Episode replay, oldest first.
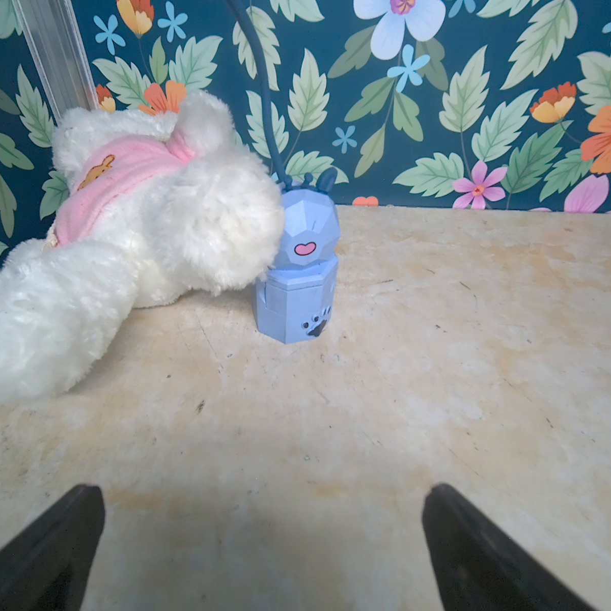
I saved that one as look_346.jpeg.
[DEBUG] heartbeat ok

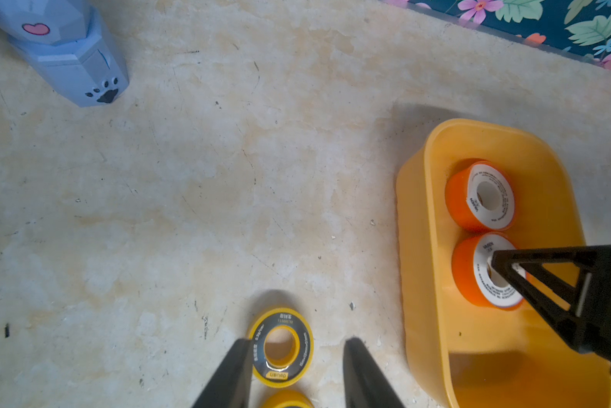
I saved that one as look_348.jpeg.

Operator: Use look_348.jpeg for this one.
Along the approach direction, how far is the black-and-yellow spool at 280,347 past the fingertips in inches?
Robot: 3.3 in.
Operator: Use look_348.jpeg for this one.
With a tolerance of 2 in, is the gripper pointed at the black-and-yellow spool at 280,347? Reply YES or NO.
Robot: NO.
